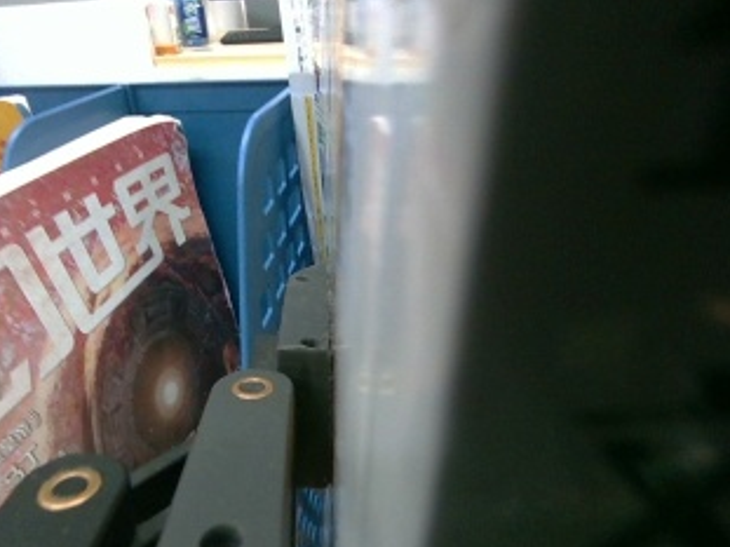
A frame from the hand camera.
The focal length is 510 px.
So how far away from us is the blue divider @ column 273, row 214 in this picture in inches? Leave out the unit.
7
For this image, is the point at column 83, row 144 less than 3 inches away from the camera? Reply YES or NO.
NO.
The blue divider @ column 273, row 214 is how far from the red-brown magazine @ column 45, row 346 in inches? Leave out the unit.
3
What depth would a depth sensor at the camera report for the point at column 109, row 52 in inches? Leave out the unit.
53
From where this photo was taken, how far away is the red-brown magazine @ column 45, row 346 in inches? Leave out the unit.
6
